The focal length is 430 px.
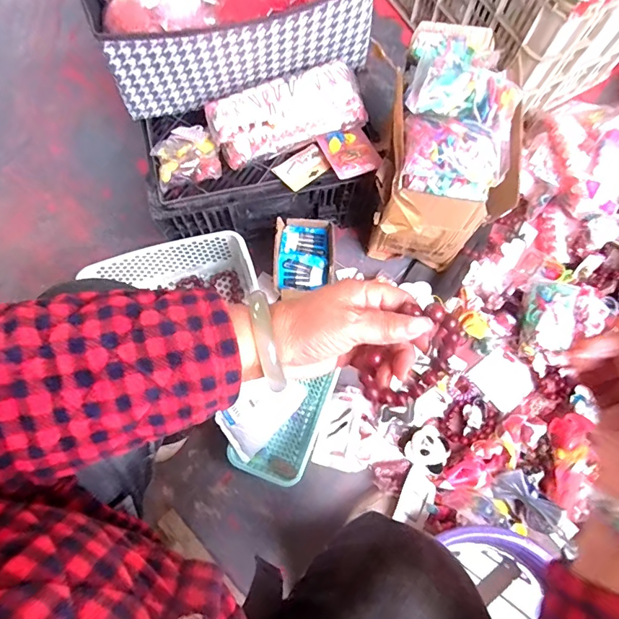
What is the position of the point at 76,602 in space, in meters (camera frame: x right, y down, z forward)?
(-0.101, 0.126, 0.186)

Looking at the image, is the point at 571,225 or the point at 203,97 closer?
the point at 203,97

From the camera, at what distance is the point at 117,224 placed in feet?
2.862

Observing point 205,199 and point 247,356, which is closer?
point 247,356

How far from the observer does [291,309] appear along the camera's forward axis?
293 mm

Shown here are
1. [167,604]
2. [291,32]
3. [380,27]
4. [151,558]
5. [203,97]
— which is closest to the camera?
[167,604]

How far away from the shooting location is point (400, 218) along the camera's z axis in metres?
0.666

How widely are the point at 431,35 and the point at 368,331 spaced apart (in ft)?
1.975

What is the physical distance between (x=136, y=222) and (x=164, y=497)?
20.49 inches

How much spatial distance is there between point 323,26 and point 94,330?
56.4 centimetres

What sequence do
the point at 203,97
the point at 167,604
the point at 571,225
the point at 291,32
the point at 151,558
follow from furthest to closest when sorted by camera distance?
the point at 571,225
the point at 203,97
the point at 291,32
the point at 151,558
the point at 167,604

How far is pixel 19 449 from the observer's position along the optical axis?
0.250m

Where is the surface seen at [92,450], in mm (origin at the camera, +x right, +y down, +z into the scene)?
(-137, 89, 273)

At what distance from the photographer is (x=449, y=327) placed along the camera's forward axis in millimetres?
312

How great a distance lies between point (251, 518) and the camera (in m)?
0.718

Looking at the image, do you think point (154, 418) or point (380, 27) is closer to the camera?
point (154, 418)

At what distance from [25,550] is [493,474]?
0.712 meters

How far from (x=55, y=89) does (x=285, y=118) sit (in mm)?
652

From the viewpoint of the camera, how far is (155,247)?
76.4 centimetres

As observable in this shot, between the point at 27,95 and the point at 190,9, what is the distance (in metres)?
0.597

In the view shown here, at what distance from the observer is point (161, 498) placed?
0.745 metres

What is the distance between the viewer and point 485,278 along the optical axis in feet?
2.700

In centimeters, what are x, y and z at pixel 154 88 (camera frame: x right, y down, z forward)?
(-23.2, -33.0, 64.6)
